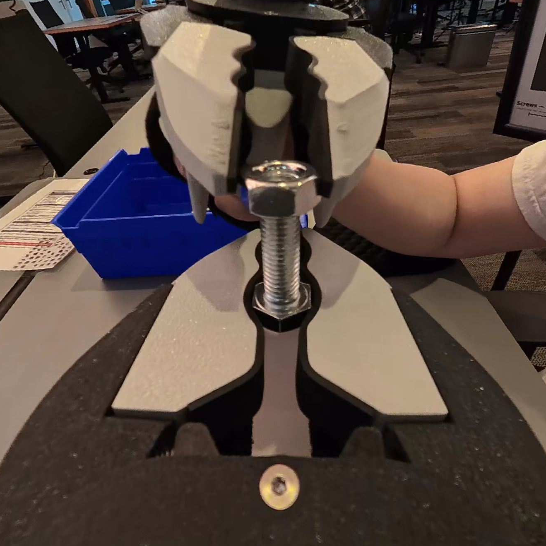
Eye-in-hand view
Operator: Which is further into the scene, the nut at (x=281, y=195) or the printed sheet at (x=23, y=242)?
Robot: the printed sheet
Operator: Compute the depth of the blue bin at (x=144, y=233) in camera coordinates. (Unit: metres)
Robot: 0.392 m
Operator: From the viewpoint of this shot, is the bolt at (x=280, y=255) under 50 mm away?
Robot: no
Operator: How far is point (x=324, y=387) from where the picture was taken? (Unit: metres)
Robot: 0.070 m
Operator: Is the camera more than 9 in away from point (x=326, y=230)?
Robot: yes
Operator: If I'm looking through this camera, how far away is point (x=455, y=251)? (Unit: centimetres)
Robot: 36.5 cm
